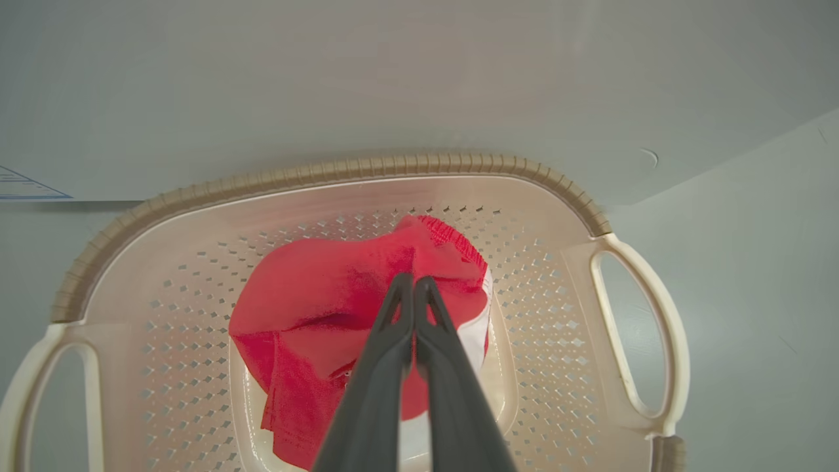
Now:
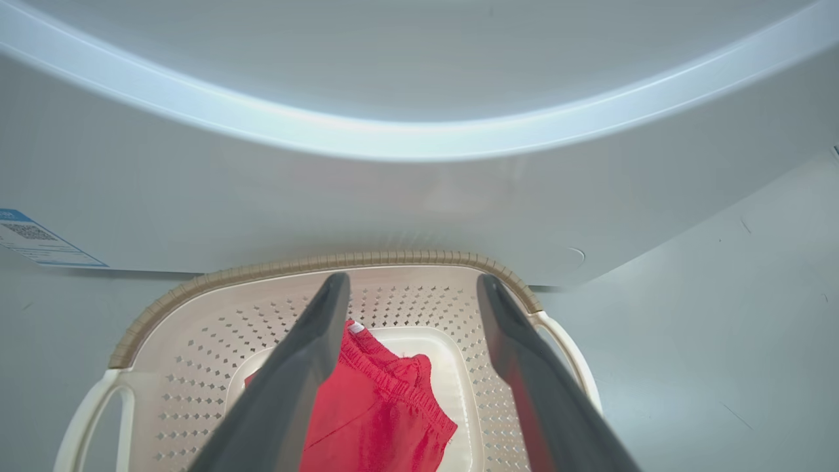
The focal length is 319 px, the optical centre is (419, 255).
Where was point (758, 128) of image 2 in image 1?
out of view
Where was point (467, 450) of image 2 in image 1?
[499, 388]
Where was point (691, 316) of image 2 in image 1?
[741, 241]
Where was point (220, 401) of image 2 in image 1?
[222, 345]
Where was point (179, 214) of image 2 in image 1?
[126, 117]
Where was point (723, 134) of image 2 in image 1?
out of view
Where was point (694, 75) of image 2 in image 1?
out of view
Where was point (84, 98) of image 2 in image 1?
out of view
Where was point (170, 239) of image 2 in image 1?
[129, 157]
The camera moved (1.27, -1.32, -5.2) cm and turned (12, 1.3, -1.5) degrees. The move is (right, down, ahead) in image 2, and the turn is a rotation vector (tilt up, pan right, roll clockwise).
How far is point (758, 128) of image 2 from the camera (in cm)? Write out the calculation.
Same point in image 1: out of view, so can't triangulate
Depth by eye ≈ 18.0 cm
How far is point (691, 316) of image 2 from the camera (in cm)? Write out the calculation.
Same point in image 1: (741, 241)
Lens distortion: too large to triangulate
Depth by eye ≈ 45.0 cm
